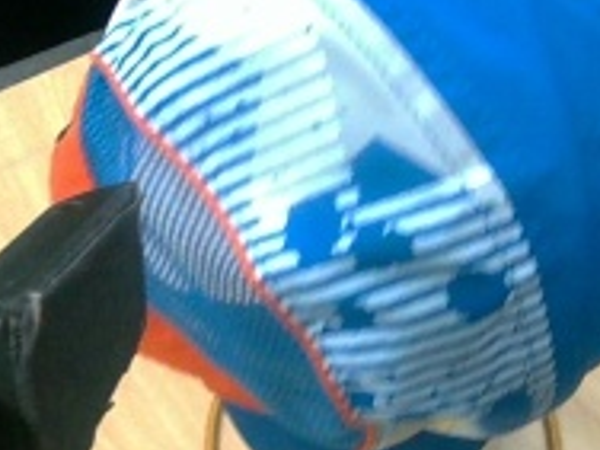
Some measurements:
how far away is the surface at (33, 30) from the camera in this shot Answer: 112.2 centimeters.
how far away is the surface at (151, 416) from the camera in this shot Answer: 33.6 centimeters.
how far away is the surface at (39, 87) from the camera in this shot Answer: 51.7 centimeters.
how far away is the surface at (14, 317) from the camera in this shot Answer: 6.7 centimeters.
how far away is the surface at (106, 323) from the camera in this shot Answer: 8.8 centimeters.
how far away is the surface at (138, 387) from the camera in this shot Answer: 34.6 centimeters.
